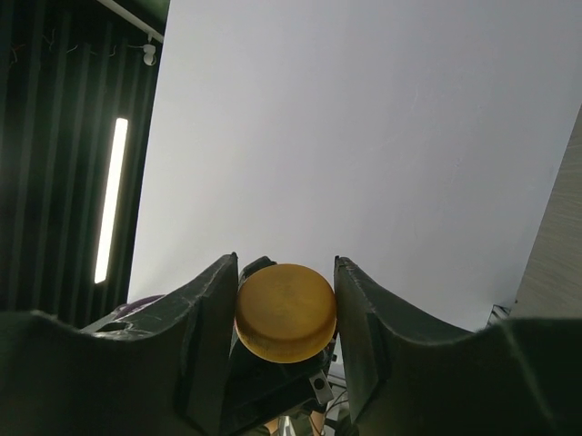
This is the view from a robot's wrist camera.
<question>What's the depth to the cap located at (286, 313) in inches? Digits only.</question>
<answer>5.0</answer>
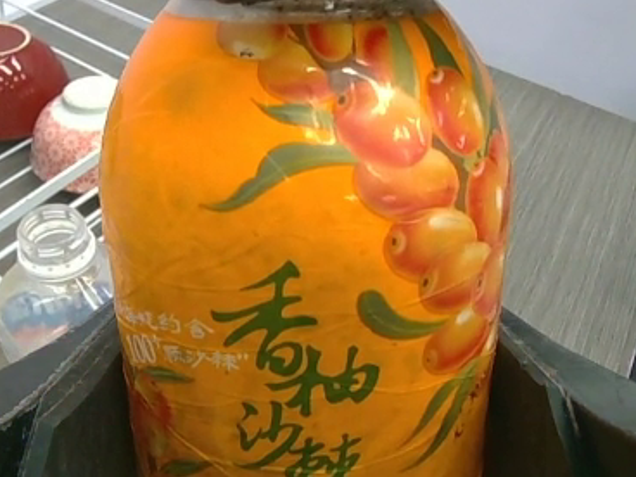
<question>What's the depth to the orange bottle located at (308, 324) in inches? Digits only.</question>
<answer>3.3</answer>
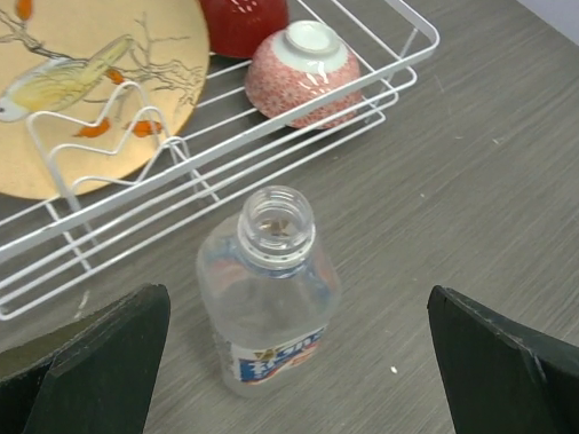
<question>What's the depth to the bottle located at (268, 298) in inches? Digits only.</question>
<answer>7.2</answer>
